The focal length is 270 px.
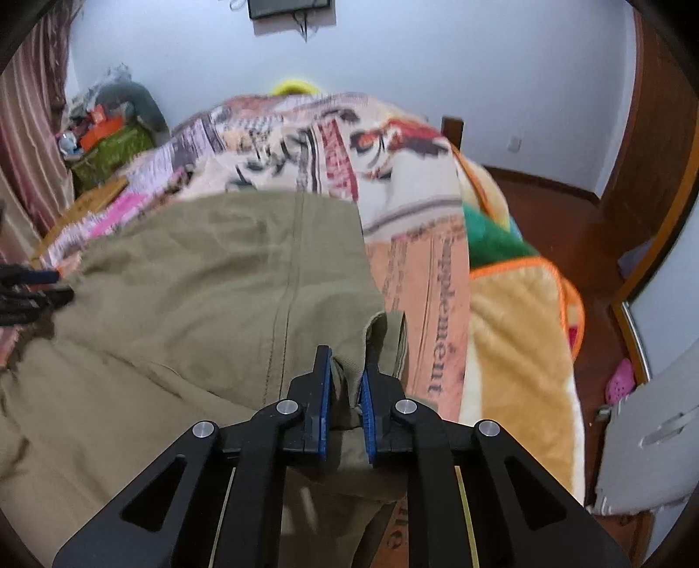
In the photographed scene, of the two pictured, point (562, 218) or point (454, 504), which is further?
point (562, 218)

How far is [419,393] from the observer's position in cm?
15.8

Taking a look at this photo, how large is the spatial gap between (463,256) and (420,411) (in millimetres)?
180

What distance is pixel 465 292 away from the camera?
0.200 m

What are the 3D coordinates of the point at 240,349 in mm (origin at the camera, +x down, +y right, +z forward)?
(32, -55, 136)

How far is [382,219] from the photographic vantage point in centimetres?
27.6

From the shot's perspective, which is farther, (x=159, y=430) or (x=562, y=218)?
(x=562, y=218)

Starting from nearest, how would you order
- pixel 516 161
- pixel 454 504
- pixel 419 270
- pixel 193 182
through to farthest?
pixel 454 504
pixel 419 270
pixel 193 182
pixel 516 161

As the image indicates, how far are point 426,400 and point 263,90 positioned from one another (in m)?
1.563

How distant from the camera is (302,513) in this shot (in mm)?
95

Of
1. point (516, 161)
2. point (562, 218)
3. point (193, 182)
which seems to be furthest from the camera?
point (516, 161)

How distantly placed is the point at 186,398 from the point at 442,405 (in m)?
0.151

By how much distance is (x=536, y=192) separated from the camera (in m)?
1.301

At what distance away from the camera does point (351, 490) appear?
0.086 metres

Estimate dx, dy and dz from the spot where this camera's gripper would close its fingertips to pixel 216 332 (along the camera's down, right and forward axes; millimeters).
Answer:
(-12, -73, 13)

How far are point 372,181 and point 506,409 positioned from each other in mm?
288

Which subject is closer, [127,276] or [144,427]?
[144,427]

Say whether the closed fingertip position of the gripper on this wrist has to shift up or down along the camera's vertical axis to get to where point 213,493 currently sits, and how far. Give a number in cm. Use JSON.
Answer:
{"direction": "down", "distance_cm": 1.8}

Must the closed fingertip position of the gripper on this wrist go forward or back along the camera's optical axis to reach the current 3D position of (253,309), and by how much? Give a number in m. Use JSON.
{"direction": "forward", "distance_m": 0.029}

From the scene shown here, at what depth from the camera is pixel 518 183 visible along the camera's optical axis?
1354mm

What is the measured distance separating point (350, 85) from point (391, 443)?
4.892 feet

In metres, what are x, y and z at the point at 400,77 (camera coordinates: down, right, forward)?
(-1.068, 0.297, 1.023)

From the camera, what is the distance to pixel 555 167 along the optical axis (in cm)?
122.6

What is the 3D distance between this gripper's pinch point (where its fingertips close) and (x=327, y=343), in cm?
1.5

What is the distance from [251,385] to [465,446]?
0.103 meters

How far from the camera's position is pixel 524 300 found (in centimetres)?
18.6

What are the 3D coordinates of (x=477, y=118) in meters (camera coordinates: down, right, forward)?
(-0.944, 0.750, 1.128)
